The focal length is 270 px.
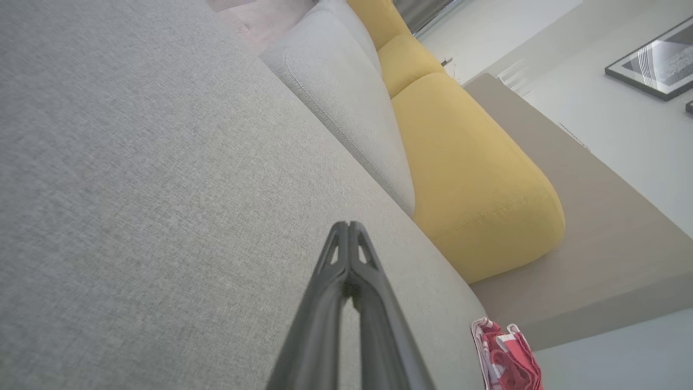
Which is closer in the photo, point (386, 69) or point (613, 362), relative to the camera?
point (613, 362)

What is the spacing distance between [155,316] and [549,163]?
1.259 m

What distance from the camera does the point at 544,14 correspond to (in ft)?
5.297

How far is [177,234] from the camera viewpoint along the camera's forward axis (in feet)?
0.498

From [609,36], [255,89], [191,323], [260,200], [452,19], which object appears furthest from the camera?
[452,19]

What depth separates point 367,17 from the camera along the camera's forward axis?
2386mm

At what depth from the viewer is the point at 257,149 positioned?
240 millimetres

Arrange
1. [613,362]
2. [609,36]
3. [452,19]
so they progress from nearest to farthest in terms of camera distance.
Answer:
[613,362]
[609,36]
[452,19]

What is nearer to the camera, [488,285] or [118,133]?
[118,133]

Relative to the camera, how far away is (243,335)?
0.513 feet

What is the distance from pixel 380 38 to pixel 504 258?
7.932ft

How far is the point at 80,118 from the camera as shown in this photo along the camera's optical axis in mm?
138

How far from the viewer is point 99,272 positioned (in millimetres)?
118

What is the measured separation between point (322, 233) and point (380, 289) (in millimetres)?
187

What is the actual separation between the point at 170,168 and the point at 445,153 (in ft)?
2.997

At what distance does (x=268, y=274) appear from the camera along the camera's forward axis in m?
0.187

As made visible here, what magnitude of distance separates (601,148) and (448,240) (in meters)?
1.022

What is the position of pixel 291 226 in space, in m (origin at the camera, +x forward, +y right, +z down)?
(0.227, -0.047, 0.016)

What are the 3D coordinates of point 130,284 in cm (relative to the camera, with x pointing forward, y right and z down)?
(12.5, -10.5, 3.8)

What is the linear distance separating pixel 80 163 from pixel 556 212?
2.971 feet

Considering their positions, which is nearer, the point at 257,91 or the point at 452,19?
the point at 257,91

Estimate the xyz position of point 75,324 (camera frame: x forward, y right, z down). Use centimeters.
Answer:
(10.5, -11.4, 4.9)

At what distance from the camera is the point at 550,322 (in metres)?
0.742
